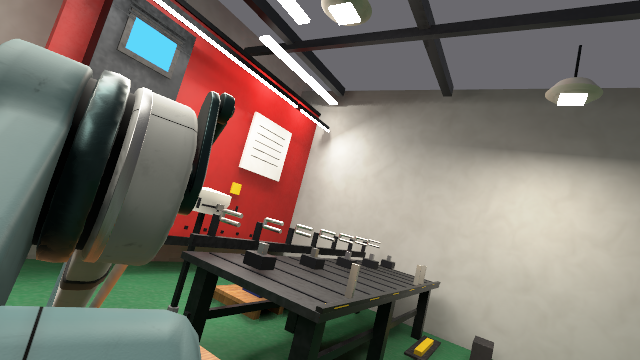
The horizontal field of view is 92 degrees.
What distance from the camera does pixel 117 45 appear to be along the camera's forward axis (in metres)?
3.630

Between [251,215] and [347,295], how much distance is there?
4244 millimetres

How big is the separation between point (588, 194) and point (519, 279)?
1.668m

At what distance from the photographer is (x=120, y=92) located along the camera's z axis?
0.175 meters

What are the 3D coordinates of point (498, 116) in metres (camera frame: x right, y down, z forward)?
(3.263, -1.161, 5.672)

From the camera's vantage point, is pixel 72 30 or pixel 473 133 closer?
pixel 72 30

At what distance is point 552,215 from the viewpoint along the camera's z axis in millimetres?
4929

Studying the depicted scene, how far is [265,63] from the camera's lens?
22.991 feet

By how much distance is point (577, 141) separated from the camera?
4992 millimetres

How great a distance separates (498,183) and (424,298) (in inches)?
93.64

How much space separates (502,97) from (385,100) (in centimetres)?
226.7

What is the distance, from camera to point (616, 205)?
4575mm

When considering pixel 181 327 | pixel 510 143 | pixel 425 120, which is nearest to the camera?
pixel 181 327

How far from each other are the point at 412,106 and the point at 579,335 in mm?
4681

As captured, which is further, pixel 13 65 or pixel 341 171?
pixel 341 171

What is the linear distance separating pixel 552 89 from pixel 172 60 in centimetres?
485.9

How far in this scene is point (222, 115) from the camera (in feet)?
0.838

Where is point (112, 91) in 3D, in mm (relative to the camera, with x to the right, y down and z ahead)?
(-115, -49, 172)

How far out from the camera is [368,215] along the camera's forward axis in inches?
255.32

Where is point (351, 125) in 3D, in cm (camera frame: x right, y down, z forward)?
(73.3, -126.8, 721.9)

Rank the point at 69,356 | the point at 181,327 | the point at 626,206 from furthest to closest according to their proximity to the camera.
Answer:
the point at 626,206 > the point at 181,327 > the point at 69,356

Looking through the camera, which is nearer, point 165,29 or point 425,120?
point 165,29

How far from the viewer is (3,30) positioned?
356.0 cm
